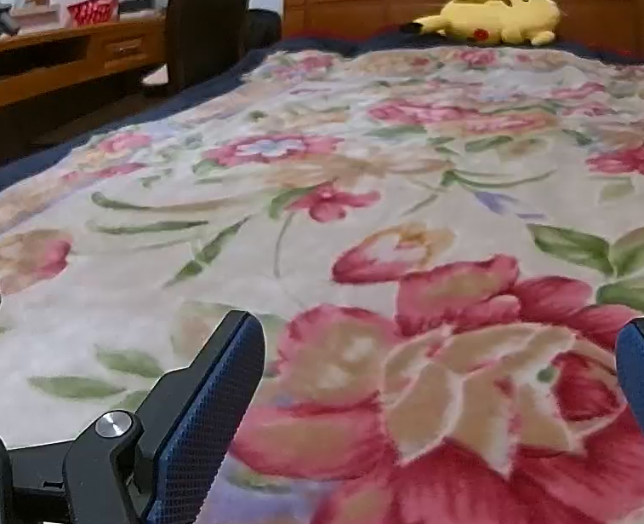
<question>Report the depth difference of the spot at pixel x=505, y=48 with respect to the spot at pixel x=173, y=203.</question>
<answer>873 millimetres.</answer>
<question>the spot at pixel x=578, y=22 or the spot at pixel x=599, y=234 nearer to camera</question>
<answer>The spot at pixel x=599, y=234.</answer>
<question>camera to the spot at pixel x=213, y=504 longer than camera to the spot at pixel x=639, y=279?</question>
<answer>No.</answer>
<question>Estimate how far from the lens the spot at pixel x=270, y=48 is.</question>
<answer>1770 millimetres.</answer>
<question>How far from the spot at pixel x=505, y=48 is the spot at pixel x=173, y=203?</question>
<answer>1297 millimetres.</answer>
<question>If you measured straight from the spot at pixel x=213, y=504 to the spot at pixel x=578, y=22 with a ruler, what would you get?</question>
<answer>1873 millimetres.</answer>
